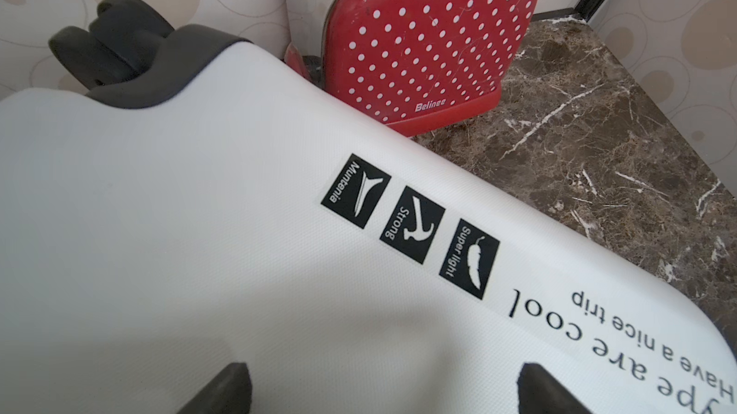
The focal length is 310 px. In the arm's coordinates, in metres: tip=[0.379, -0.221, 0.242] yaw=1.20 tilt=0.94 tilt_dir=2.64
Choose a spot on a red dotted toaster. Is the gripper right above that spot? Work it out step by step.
Red dotted toaster: at (410, 7)
Spot straight below the gripper: (375, 378)
Offset right in the picture ≈ 0.034 m
Offset up in the picture ≈ 0.266 m
Picture right, in the arm's axes = (cos(yaw), sin(yaw)) = (cos(1.20), sin(1.20)) = (0.362, 0.932)
Picture up, in the arm's axes = (-sin(yaw), cos(yaw)) = (-0.932, 0.362)
Move = offset right * picture right + offset up * picture up = 0.034 * (0.362, 0.932) + 0.266 * (-0.932, 0.362) = (-0.236, 0.128) m
Goal = tip + move = (0.379, -0.221) + (-0.236, 0.128) = (0.143, -0.093) m
Length of the move = sqrt((-0.236)^2 + 0.128^2) = 0.268 m
Lined up (within 0.02 m)? 0.268 >= 0.02, so no
